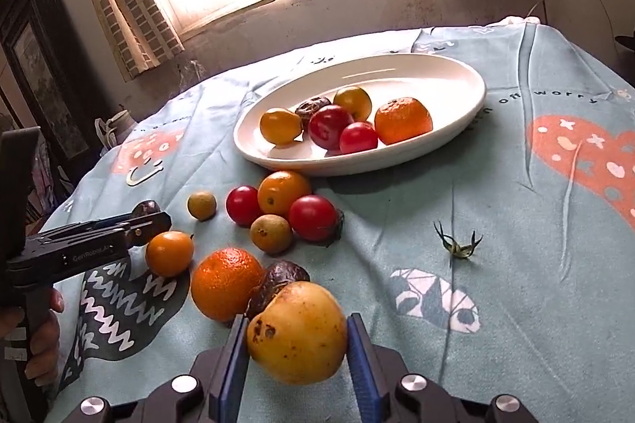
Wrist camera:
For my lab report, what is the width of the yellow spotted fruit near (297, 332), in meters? 0.035
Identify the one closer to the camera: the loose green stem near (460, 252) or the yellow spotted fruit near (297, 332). yellow spotted fruit
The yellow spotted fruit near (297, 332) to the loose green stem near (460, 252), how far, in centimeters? 10.4
